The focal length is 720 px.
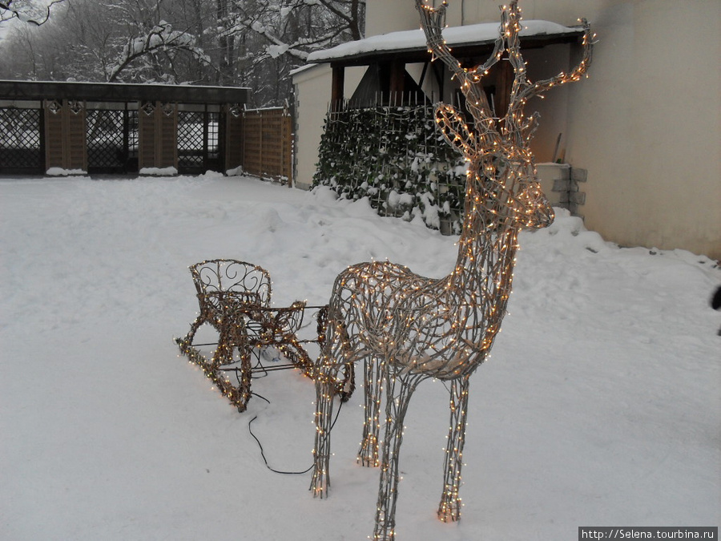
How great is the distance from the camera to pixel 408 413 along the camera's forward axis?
494 cm

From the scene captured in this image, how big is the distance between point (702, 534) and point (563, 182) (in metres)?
7.66

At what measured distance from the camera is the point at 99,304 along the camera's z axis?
23.9 feet

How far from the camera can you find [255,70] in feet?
102

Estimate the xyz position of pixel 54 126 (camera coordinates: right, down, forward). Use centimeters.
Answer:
(-786, -370, 1850)

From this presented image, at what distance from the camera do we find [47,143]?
60.5 ft

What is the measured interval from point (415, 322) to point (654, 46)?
7.66 metres

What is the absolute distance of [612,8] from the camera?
9891 millimetres

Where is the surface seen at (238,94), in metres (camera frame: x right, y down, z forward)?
(-3.31, -4.78, 19.53)

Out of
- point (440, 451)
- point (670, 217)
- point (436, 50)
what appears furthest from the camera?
point (670, 217)

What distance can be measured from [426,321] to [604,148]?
25.5 feet

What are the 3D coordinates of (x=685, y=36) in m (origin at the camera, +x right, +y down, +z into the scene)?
(4.02, -2.89, 8.91)

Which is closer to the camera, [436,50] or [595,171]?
[436,50]

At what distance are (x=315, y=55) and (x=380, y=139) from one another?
278 cm

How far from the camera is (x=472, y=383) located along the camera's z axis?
5.47 metres

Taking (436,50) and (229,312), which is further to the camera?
(229,312)

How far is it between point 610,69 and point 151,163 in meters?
13.1

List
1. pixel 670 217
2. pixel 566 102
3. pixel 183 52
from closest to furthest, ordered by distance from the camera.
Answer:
pixel 670 217 < pixel 566 102 < pixel 183 52

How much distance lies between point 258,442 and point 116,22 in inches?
1220

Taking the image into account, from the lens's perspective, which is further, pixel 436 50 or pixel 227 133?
pixel 227 133

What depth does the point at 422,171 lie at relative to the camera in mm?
10586

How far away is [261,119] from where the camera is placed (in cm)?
1889

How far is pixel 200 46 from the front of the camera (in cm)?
2947
